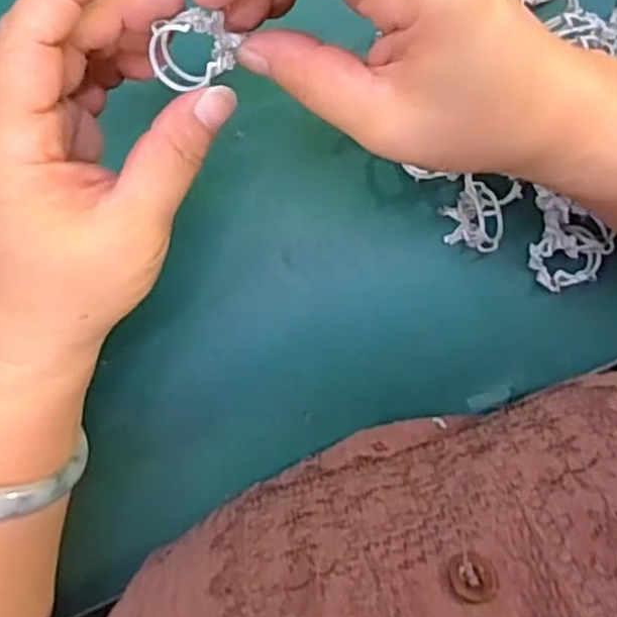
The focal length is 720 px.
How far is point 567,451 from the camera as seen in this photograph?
234 mm

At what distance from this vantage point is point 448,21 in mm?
179

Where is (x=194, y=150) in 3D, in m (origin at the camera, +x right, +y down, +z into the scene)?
(-0.037, -0.052, 0.228)

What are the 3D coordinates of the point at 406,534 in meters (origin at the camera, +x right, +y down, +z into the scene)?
(0.028, 0.063, 0.227)

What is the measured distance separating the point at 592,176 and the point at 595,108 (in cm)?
2.3

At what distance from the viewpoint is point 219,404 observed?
31.9 centimetres

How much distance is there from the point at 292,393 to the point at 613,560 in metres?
0.15

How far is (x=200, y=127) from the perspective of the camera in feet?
0.74

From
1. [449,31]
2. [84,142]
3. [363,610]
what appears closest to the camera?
[449,31]

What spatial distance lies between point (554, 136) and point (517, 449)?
98mm

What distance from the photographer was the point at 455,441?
0.852 feet

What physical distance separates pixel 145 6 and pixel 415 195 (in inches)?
5.81

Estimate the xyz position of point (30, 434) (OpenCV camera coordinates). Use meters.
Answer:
(-0.093, 0.039, 0.250)

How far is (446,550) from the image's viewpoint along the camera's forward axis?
221mm

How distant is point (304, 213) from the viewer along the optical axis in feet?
1.04

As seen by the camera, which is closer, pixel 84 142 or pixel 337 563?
pixel 337 563

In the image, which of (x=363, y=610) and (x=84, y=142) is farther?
(x=84, y=142)

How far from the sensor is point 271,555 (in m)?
0.23

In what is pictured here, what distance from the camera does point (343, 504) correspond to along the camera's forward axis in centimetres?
24.6

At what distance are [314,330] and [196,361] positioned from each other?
5.2cm

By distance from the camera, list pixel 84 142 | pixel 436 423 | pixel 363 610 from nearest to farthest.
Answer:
pixel 363 610 < pixel 84 142 < pixel 436 423

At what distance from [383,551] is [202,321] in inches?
5.19
